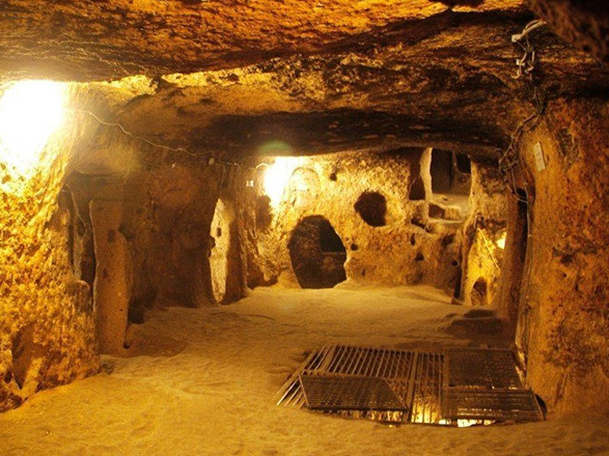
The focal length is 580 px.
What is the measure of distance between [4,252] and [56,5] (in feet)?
8.46

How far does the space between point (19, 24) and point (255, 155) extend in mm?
7667

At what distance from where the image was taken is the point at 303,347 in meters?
7.00

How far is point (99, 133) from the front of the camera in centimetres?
586

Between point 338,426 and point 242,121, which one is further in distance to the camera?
point 242,121

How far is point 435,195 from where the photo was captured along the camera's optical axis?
18050mm

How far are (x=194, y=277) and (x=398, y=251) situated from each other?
5.12 m

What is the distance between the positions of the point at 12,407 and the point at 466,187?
737 inches

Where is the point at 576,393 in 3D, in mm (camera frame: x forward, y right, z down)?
(4643, 2127, 1298)

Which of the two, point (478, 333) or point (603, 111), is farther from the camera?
point (478, 333)

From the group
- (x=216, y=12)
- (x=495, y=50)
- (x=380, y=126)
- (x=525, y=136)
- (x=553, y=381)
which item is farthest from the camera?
(x=380, y=126)

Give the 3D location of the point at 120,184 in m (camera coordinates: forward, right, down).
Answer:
(7.01, -2.24, -0.53)

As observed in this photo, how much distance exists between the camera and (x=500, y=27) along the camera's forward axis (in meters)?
3.51

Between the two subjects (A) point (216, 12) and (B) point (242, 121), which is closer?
(A) point (216, 12)

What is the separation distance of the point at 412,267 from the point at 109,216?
7290 mm

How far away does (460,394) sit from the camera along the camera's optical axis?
5.24 m

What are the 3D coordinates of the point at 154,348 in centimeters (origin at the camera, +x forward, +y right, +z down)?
(655, -172, 138)

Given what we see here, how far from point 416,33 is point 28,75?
7.38 feet

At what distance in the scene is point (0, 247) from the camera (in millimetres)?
4178

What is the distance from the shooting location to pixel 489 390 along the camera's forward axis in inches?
209

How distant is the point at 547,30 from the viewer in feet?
11.7

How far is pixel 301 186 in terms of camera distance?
13.3 m

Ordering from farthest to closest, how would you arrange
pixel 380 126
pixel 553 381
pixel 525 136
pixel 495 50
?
pixel 380 126 → pixel 525 136 → pixel 553 381 → pixel 495 50
